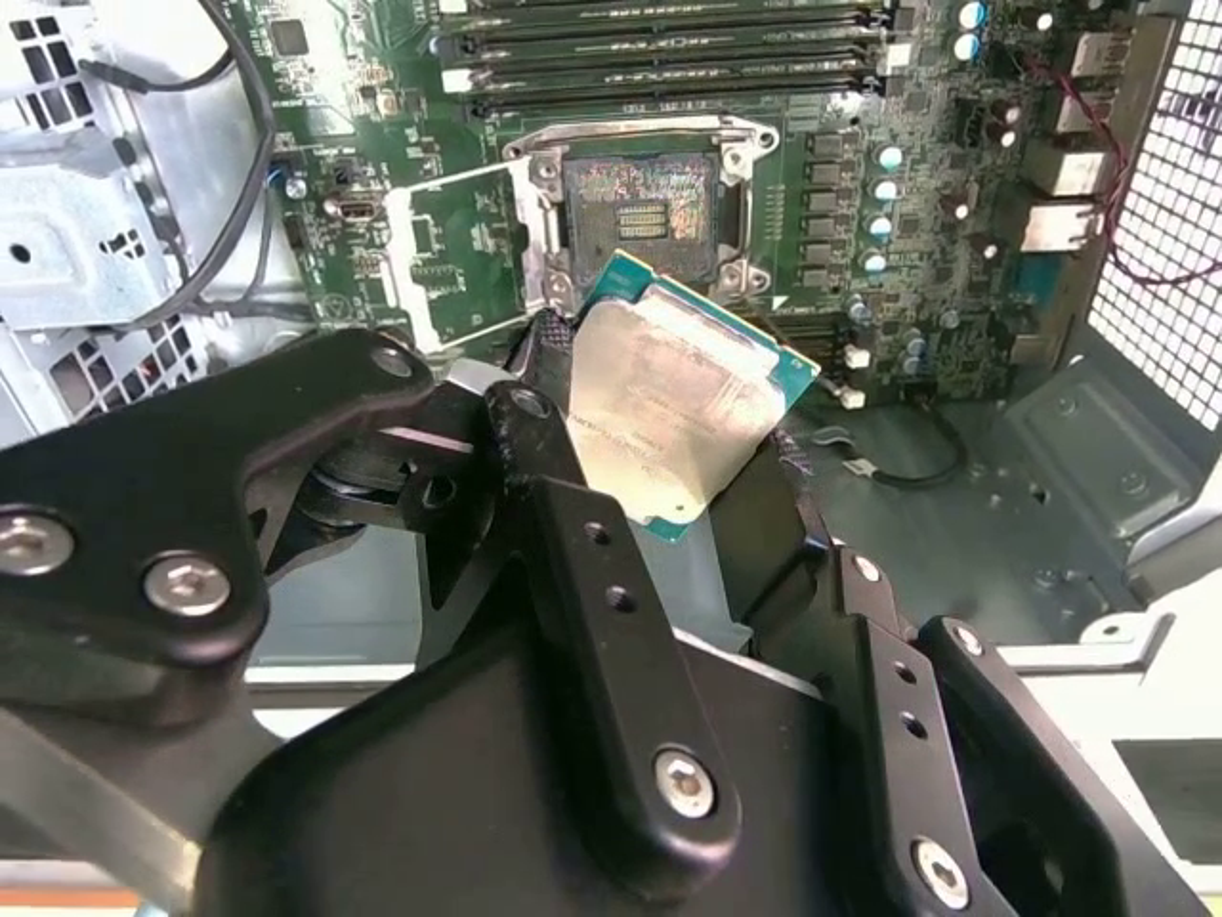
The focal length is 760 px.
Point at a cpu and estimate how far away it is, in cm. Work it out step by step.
Location: (669, 409)
Opposite edges: (571, 350), (749, 455)
Span in the image = √((749 − 571)² + (455 − 350)²) = 207 px
True span ≈ 4.0 cm
Depth = focal length × true span ÷ span in the image = 760 × 4.0 ÷ 207 = 14.7 cm
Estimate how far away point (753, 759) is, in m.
0.076
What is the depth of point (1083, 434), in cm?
25.7
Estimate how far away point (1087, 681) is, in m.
0.225
